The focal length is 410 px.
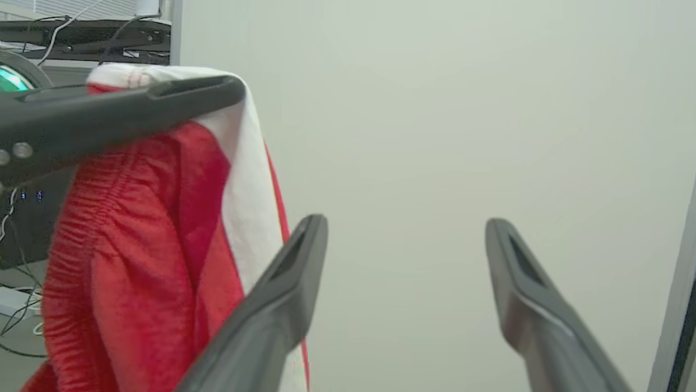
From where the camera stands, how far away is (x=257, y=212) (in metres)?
0.156

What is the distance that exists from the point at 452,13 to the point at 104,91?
0.630m

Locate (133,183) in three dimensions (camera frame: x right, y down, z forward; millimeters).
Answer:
(-72, -4, 147)

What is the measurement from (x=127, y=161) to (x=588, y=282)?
67.5 cm

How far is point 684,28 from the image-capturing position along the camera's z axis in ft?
1.694

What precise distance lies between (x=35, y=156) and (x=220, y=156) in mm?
52

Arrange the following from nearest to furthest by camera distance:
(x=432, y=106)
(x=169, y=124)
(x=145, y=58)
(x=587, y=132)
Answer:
(x=169, y=124), (x=587, y=132), (x=432, y=106), (x=145, y=58)

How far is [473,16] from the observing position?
0.642 m

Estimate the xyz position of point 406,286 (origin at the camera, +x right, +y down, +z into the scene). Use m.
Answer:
(0.108, 0.169, 0.742)

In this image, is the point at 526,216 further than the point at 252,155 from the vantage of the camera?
Yes

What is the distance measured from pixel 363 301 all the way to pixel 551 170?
422mm

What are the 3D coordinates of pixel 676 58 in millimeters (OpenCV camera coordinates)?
(480, -205, 525)

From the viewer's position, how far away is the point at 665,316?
565mm

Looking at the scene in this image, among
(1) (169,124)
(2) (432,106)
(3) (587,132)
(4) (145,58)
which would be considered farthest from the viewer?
(4) (145,58)

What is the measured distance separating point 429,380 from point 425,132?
46.5 cm

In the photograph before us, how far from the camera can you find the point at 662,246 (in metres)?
0.558

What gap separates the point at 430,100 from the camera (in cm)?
68.8

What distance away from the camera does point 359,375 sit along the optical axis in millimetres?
802

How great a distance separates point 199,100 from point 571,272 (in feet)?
2.131

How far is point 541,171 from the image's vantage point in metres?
0.623

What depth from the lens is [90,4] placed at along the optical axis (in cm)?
117.9

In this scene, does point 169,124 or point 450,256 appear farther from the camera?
point 450,256

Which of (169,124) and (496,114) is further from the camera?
(496,114)
